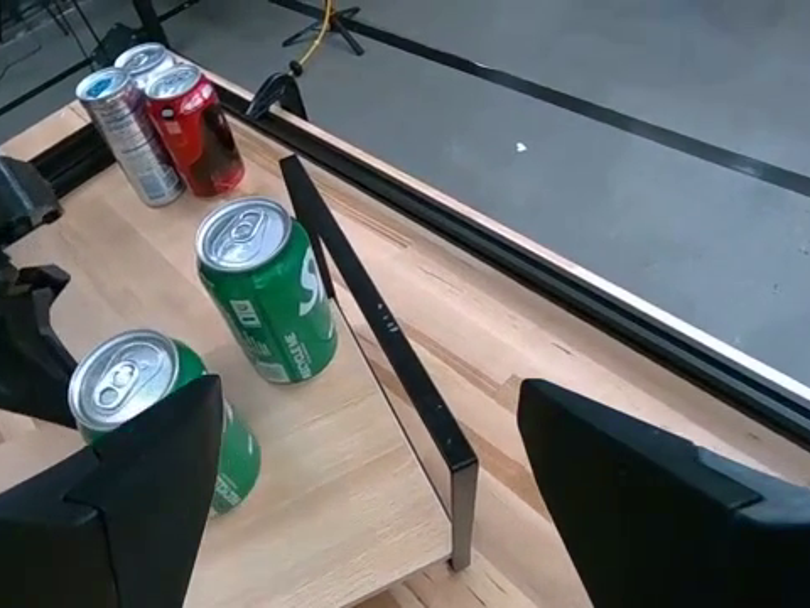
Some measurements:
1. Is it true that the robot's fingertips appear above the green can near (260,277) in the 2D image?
No.
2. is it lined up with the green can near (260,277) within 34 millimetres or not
No.
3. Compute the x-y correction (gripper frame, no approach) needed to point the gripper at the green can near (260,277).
Left by 49 millimetres, down by 33 millimetres.
